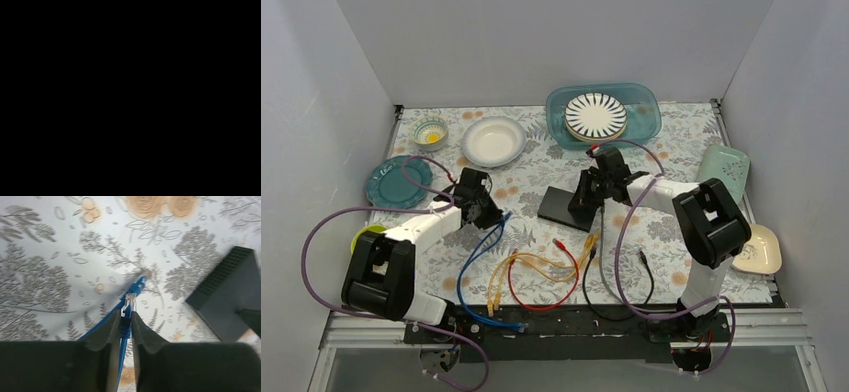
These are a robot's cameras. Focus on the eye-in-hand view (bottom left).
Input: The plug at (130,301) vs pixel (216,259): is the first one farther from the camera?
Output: no
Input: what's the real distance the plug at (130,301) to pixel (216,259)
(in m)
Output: 0.138 meters
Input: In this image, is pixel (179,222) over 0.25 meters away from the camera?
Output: no
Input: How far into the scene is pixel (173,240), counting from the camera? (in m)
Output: 0.168 meters
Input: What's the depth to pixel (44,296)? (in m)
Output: 0.140 meters
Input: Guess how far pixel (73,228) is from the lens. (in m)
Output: 0.126 meters
